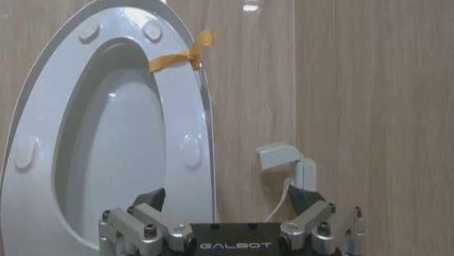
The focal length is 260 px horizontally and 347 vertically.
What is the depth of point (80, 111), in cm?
50.8
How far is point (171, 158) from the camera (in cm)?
46.1
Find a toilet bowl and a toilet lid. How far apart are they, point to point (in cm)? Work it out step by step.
Toilet bowl: pixel (105, 131), depth ≈ 54.1 cm
Toilet lid: pixel (123, 22), depth ≈ 53.0 cm
Difference in the image plane ≈ 17.5 cm
Depth difference = 54.1 - 53.0 = 1.1 cm
Distance = √(difference in the image plane² + depth difference²) = √(17.5² + 1.1²) = 17.5 cm
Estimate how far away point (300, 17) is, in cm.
84.6
